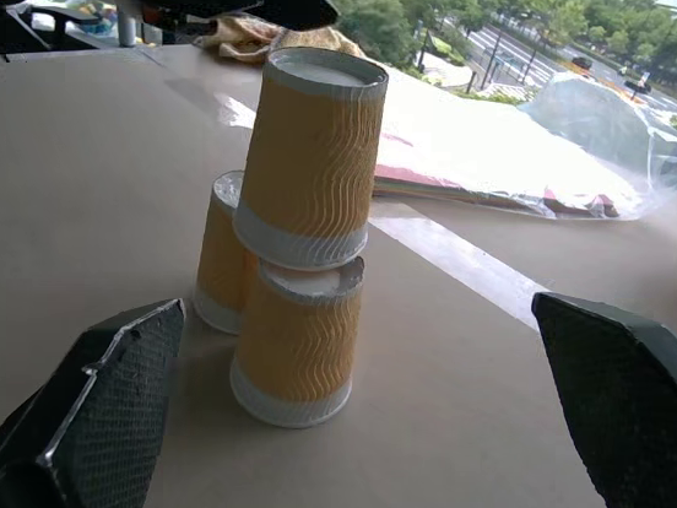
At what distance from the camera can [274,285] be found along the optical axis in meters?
0.217

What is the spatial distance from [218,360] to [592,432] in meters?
0.225

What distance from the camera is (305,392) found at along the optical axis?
0.239m

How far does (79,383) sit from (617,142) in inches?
23.50

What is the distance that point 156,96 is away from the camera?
57.3 centimetres

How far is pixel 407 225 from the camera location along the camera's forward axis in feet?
1.448

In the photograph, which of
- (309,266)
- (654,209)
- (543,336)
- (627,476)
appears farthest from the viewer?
(654,209)

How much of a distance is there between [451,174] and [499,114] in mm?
230

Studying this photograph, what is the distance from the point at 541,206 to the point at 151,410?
0.505 m

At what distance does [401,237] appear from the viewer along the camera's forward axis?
16.64 inches

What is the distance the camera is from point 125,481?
2.73 inches

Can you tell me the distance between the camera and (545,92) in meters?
0.622

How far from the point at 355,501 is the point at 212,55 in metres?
0.692

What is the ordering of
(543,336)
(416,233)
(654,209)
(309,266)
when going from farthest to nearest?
1. (654,209)
2. (416,233)
3. (309,266)
4. (543,336)

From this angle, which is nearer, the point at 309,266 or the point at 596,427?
the point at 596,427

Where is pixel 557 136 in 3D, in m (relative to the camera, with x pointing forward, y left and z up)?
(0.600, -0.266, 0.143)

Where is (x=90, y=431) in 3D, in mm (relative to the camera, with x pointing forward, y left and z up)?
(62, 33, -24)

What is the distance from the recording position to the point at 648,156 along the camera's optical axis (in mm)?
529

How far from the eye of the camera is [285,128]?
213 mm

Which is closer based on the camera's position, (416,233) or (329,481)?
(329,481)

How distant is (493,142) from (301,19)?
364 millimetres

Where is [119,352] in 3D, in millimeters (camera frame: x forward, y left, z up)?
(72, 34, -15)

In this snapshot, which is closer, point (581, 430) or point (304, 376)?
point (581, 430)
